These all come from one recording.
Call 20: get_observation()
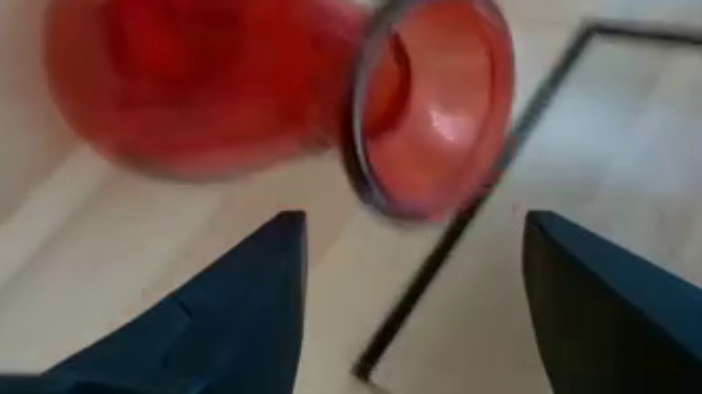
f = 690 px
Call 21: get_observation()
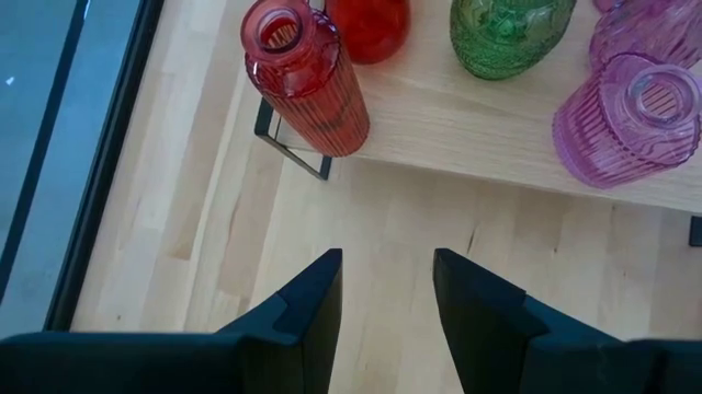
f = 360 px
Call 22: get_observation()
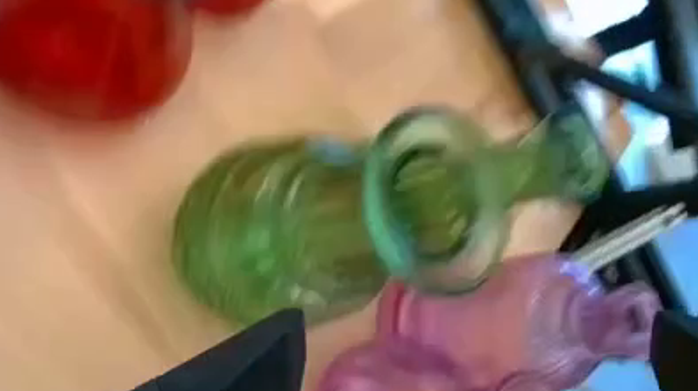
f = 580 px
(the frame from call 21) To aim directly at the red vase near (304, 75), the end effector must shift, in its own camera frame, up.
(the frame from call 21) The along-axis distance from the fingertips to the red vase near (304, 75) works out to 7.7cm.
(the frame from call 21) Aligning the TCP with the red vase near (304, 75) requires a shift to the left.
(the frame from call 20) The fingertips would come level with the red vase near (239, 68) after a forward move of 3.6cm.
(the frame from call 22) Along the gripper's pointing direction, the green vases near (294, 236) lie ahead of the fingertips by 6.6cm.
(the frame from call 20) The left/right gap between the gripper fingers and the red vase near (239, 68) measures 3.2cm left.
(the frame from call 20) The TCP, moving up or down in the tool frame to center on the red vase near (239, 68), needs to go 1.8cm up.
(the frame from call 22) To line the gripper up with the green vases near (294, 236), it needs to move 4.9cm left.
